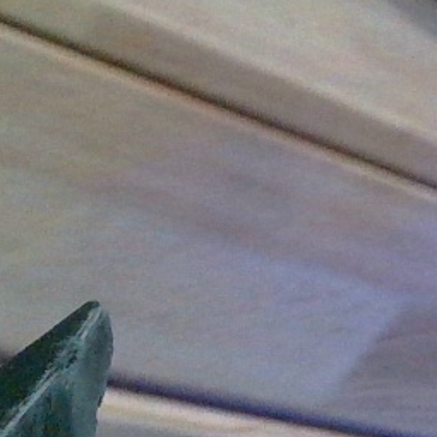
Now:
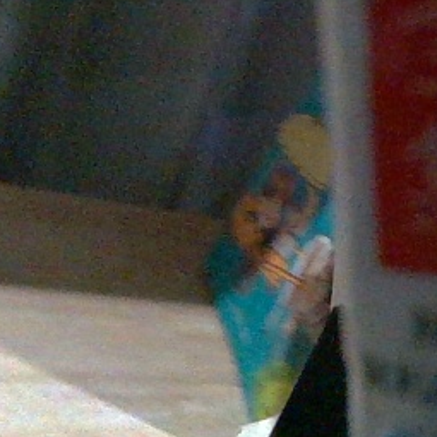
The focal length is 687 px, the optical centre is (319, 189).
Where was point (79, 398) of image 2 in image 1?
out of view
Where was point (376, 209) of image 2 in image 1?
moved
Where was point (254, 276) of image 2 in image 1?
out of view
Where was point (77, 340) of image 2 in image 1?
[432, 17]
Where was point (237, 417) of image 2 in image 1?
out of view
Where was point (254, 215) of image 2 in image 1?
out of view
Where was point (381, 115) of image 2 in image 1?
moved
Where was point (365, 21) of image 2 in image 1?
moved
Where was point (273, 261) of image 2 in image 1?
out of view
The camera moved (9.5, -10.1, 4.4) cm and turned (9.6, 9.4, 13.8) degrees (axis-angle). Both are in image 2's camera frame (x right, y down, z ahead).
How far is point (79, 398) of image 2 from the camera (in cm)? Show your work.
In image 1: out of view, so can't triangulate
Estimated depth ~ 27.9 cm
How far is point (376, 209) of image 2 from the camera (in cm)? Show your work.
In image 1: it moved, so can't triangulate
Estimated depth ~ 6.2 cm
